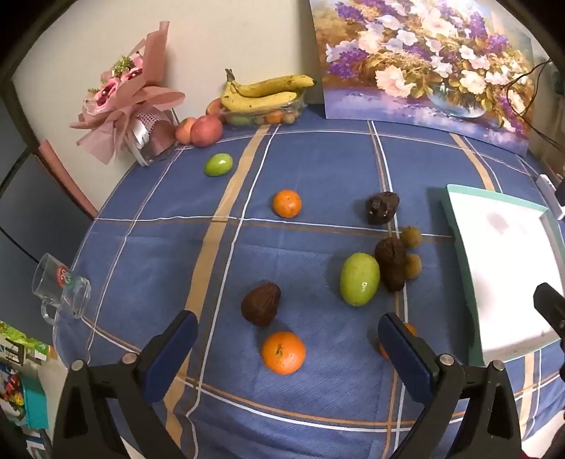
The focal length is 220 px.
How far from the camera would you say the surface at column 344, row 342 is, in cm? 18.4cm
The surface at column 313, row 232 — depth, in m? 0.254m
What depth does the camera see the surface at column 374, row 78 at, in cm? 30.5cm
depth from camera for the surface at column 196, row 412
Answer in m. 0.162m
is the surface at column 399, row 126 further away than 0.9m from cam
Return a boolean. False
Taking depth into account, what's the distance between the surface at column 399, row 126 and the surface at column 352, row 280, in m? 0.374m
